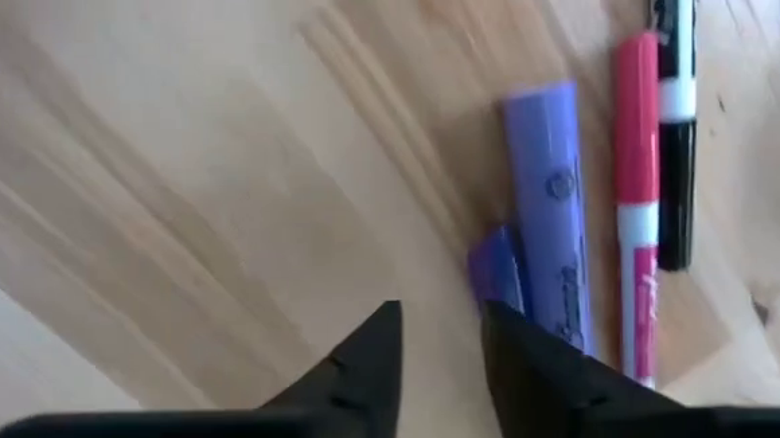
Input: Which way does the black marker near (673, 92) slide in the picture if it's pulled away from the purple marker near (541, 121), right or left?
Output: right
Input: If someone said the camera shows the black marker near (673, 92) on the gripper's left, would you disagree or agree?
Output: disagree
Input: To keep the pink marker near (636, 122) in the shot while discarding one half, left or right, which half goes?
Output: left
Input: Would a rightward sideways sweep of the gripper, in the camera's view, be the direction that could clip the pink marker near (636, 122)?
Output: yes
